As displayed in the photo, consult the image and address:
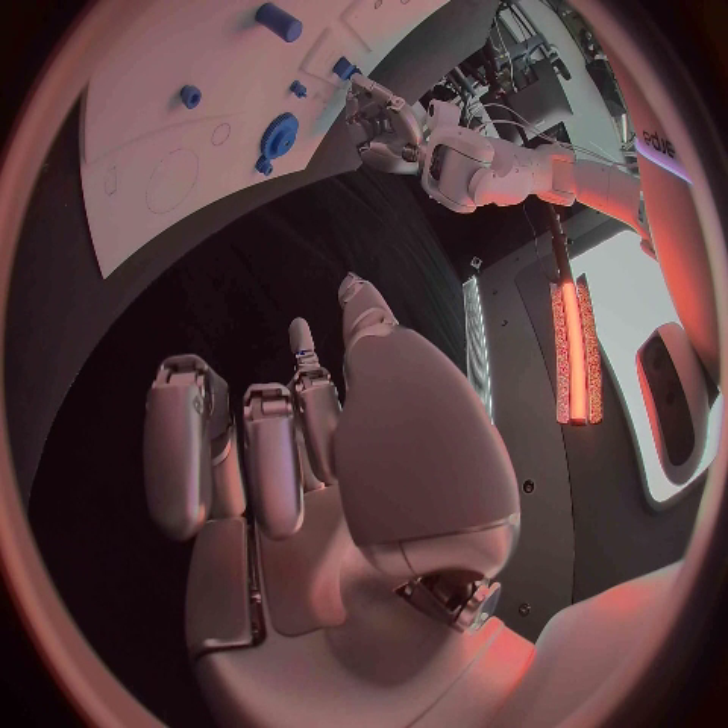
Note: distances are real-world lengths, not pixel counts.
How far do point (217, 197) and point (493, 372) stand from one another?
2313mm

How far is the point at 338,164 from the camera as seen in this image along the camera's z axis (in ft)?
1.761

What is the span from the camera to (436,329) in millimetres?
1678

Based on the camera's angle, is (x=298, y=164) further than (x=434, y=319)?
No

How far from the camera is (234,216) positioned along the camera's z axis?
11.41 inches

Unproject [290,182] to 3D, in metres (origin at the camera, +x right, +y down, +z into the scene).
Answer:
(-0.155, -0.332, 0.386)

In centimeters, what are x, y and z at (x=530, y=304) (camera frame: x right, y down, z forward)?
(201.7, -55.7, 185.9)

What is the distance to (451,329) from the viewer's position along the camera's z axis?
6.607 ft

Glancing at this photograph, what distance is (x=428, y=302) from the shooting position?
1.682m

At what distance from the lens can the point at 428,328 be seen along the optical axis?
1568 millimetres

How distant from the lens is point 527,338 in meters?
1.718

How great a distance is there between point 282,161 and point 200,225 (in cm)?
16.1

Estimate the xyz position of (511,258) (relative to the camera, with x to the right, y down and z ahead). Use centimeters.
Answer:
(229.4, -125.3, 239.1)

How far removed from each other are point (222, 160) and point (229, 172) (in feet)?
0.097

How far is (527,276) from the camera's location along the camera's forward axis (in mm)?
2045

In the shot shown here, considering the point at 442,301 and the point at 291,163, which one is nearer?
the point at 291,163

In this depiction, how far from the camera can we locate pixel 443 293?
6.814ft

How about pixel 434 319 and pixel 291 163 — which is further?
pixel 434 319

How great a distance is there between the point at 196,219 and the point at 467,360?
2.500 metres

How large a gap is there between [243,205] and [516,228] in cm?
350.6

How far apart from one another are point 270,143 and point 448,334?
1.976m
